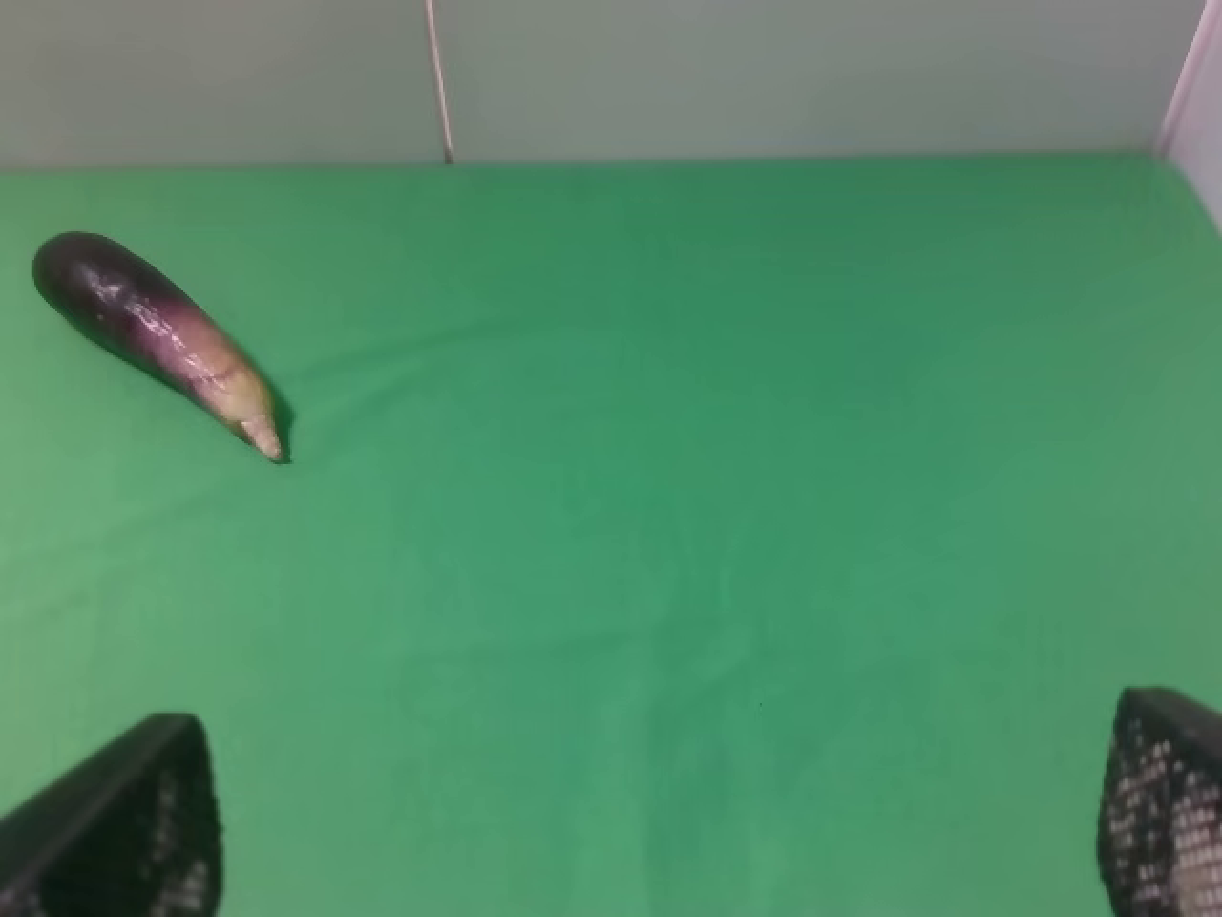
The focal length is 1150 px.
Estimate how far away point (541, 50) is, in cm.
64.2
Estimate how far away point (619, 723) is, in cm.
41.3
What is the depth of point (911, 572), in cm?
46.0
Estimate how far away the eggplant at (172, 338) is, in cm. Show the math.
Real size ~ 3.8 cm
Edge pixels: (148, 373), (196, 304)
Apparent size = sqrt((196 - 148)**2 + (373 - 304)**2) = 84 px
Distance = focal length * real size / apparent size = 1150 * 3.8 / 84 = 52.0 cm
